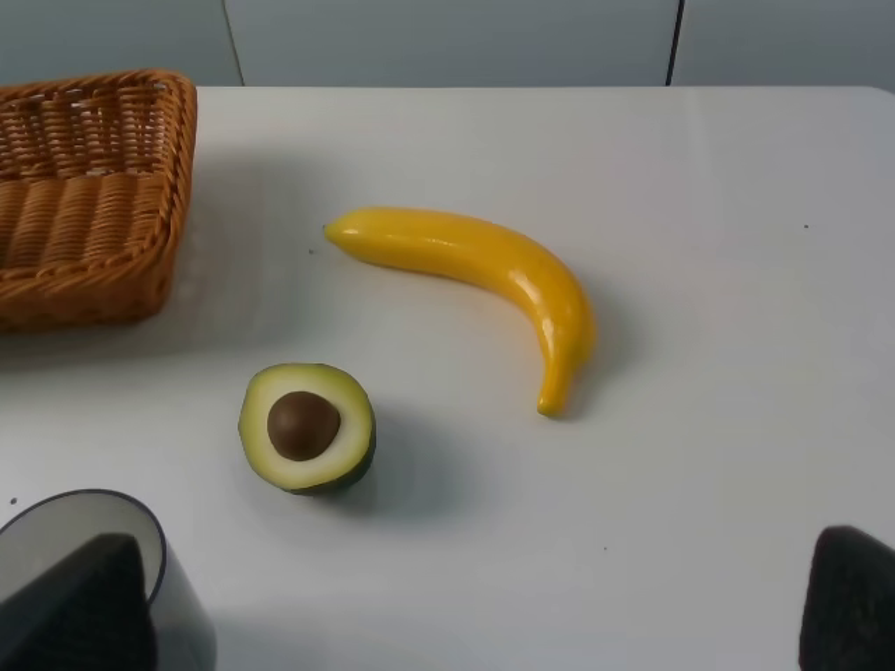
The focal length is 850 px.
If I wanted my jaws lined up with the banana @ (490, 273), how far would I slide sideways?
Approximately 3.2 cm to the right.
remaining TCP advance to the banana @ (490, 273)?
37.5 cm.
